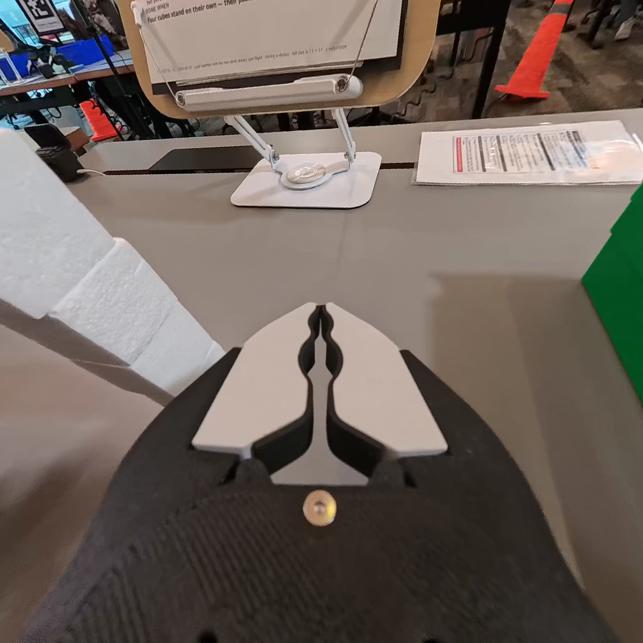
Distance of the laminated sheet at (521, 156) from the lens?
15.5 in
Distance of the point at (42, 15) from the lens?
88.8 in
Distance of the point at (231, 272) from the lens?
13.1 in
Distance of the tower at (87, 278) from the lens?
4.7 in
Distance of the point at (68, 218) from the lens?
4.3 in
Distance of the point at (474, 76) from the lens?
105.4 in
